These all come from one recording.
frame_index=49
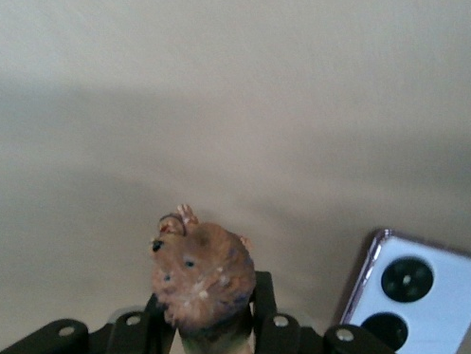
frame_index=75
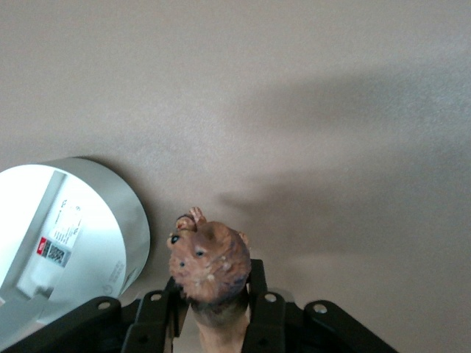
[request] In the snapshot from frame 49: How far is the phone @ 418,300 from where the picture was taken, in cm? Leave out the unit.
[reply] 22.5
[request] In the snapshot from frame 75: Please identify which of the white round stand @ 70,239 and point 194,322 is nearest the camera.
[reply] white round stand @ 70,239
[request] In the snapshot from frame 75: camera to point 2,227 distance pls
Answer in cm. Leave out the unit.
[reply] 19.5
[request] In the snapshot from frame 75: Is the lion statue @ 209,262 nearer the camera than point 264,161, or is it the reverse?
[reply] lion statue @ 209,262
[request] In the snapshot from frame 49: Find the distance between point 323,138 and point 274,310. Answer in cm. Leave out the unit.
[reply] 11.8
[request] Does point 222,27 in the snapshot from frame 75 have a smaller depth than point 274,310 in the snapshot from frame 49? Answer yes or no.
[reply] no
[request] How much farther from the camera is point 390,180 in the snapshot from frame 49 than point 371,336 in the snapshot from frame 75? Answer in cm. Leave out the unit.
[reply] 12.7
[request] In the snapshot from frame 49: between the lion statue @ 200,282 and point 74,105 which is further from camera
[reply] point 74,105
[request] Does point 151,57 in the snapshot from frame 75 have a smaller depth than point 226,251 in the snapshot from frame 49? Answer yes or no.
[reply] no
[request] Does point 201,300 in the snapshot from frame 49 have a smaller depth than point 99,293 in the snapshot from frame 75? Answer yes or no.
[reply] yes
